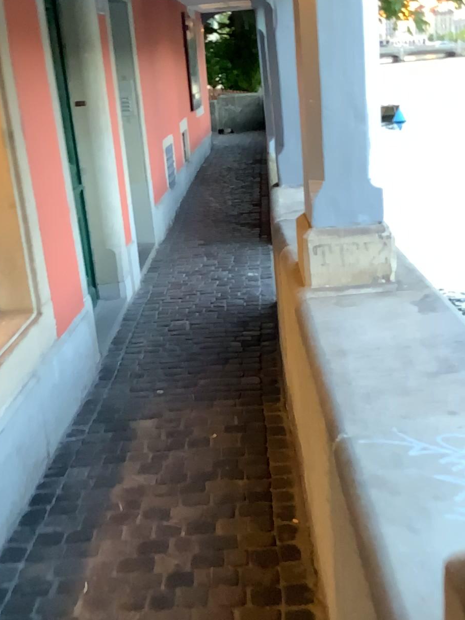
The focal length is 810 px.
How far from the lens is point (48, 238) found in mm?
3363

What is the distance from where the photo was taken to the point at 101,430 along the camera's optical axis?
336 centimetres

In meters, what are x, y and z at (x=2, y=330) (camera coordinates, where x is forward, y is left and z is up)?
(2.97, 0.84, -0.08)

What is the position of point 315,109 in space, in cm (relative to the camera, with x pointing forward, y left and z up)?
(240, -25, 60)

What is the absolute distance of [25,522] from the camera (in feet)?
8.88

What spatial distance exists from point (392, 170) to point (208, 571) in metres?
1.31

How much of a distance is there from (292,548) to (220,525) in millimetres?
272

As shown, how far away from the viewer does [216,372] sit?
153 inches

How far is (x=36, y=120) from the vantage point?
3.32m

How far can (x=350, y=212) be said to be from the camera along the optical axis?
2.45m

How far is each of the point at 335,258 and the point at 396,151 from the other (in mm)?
376

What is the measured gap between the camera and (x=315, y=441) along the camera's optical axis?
190 cm

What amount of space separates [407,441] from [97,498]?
1609 millimetres

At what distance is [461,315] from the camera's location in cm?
211

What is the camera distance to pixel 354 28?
2281 millimetres

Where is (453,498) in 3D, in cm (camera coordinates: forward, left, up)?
(128, -35, -30)
